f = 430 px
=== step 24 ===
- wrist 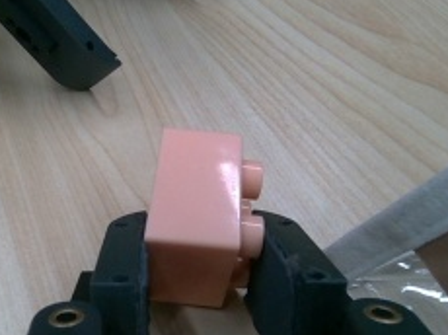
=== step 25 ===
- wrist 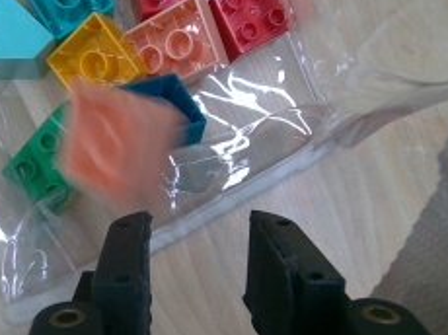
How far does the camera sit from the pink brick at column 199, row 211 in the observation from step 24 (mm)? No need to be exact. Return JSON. {"answer_mm": 84}
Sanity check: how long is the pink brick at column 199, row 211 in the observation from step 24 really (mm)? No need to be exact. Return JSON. {"answer_mm": 40}
